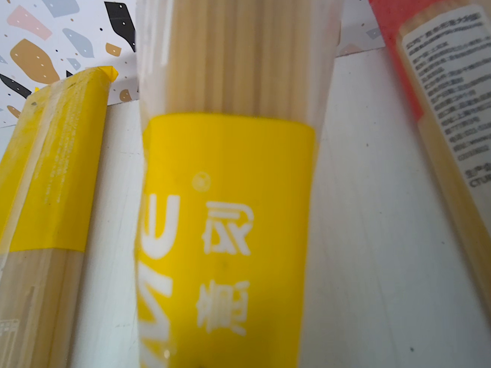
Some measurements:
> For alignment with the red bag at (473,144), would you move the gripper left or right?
That's right.
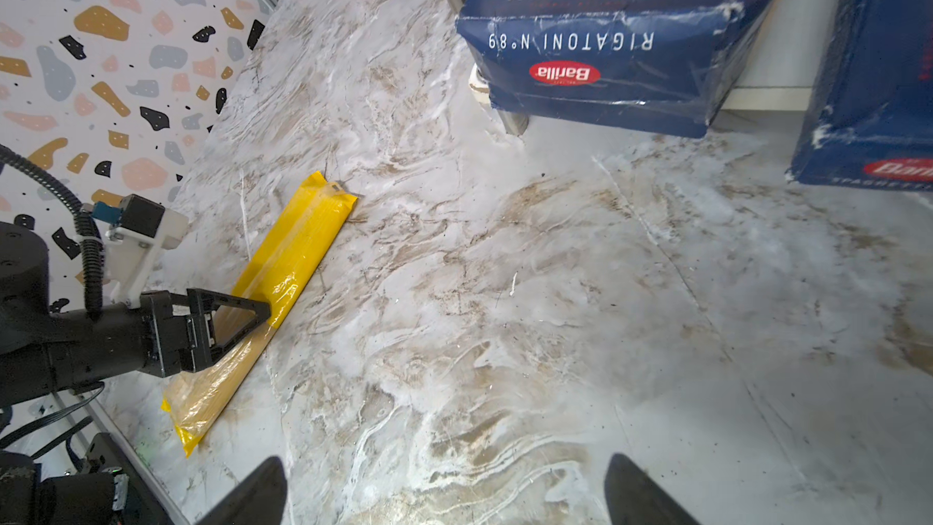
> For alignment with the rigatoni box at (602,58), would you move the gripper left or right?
That's right.
